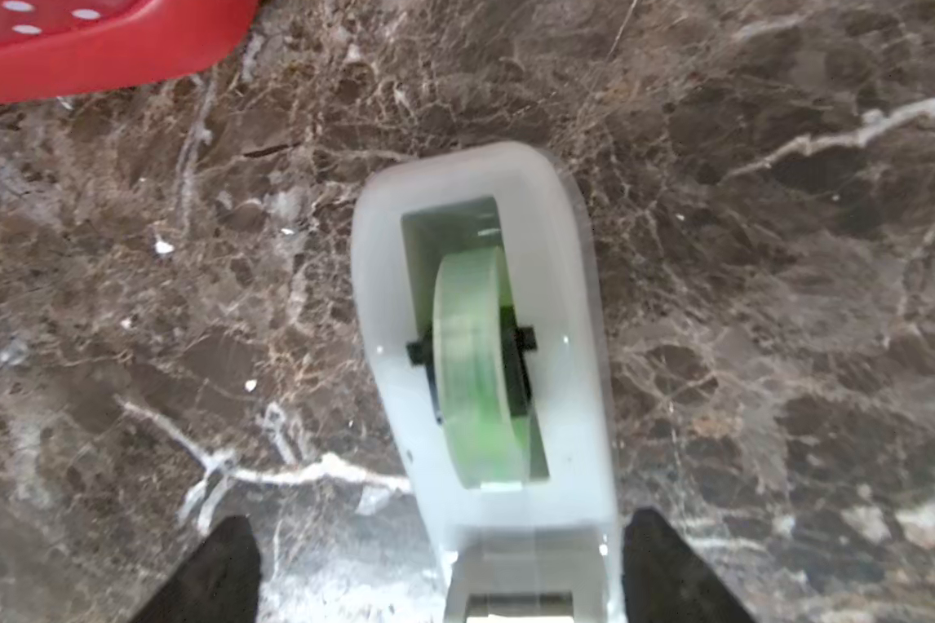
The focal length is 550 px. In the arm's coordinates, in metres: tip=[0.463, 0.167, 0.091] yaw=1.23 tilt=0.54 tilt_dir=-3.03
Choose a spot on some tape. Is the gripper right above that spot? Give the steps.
Tape: pixel (485, 355)
Going straight down, the gripper lands at: (475, 477)
Gap right in the picture: about 0.004 m
Gap up in the picture: about 0.027 m
Picture right, in the arm's axes = (cos(yaw), sin(yaw)) = (cos(1.23), sin(1.23)) = (0.334, 0.942)
Picture up, in the arm's axes = (-sin(yaw), cos(yaw)) = (-0.942, 0.334)
Move = gap right * picture right + gap up * picture up = 0.004 * (0.334, 0.942) + 0.027 * (-0.942, 0.334) = (-0.024, 0.013) m
Target = tip + move = (0.463, 0.167) + (-0.024, 0.013) = (0.439, 0.180) m
Length of the move = sqrt((-0.024)^2 + 0.013^2) = 0.027 m
Lined up (within 0.02 m)? 0.027 >= 0.02, so no
